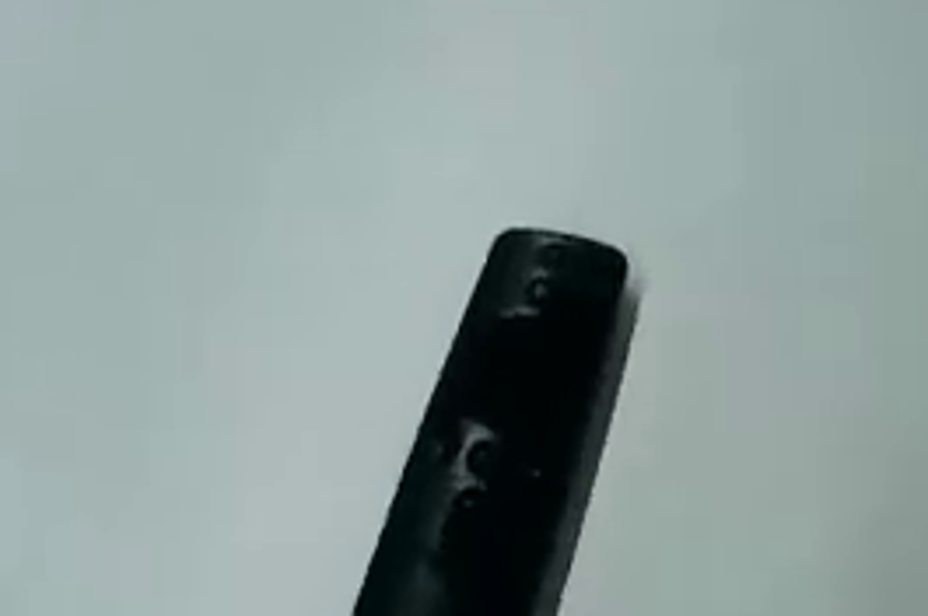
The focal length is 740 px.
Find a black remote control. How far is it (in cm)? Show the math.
Location: (467, 544)
Opposite edges: (393, 505), (553, 557)
Size in the image = √((553 − 393)² + (557 − 505)²) = 168 px
Actual size ≈ 3.8 cm
Depth = focal length × actual size ÷ size in the image = 740 × 3.8 ÷ 168 = 16.7 cm
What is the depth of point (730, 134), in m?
0.236
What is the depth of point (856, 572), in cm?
16.6
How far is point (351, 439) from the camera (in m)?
0.189
